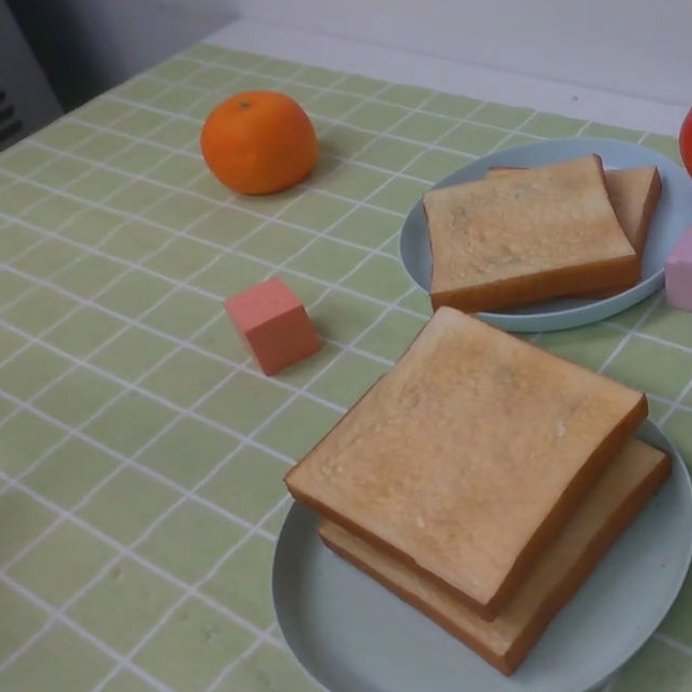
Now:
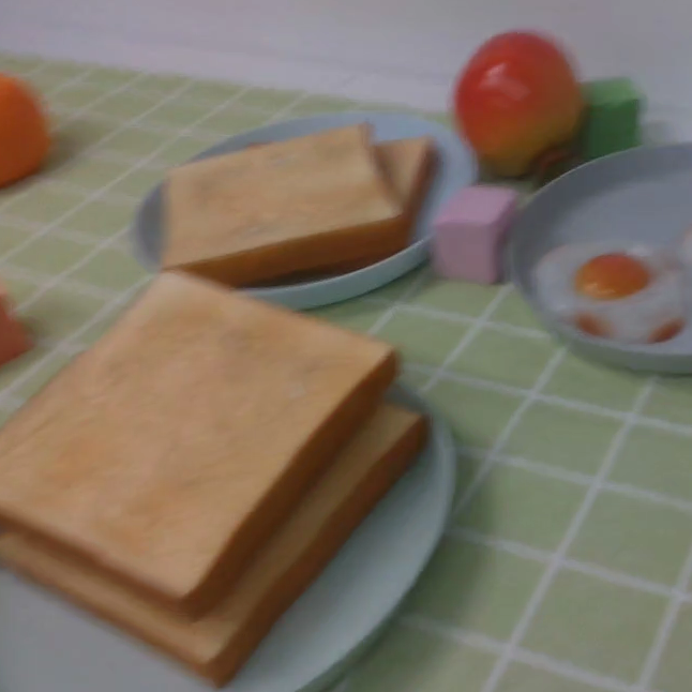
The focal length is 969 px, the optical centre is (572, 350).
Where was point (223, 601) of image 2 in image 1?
[509, 604]
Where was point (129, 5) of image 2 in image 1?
[378, 16]
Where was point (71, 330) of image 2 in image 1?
[354, 333]
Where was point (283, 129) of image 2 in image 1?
[525, 151]
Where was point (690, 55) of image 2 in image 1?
out of view
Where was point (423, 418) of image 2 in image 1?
[667, 456]
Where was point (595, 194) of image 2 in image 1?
out of view
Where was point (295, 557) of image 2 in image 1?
[563, 576]
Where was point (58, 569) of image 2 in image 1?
[365, 564]
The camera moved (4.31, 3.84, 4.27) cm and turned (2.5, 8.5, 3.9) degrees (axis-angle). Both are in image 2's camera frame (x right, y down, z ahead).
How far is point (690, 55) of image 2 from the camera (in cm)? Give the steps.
Match in image 1: out of view, so can't triangulate
Depth by eye ≈ 61.6 cm
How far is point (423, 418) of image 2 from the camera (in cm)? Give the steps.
Match in image 1: (667, 456)
Lens distortion: small
With the camera's turn undone = (667, 456) rotated by (-2.5, -8.5, -3.9) degrees = (532, 497)
Shift in x = 532 - 423 = 109 px
Pixels from centre = 532 - 572 = -40 px
Depth = (focal length × move right - pixels from centre × move ahead) / shift = (969 × 4.31 - (-40) × 4.27) / 109 = (4176.39 - (-170.8)) / 109 = 4347.19 / 109 = 39.9 cm
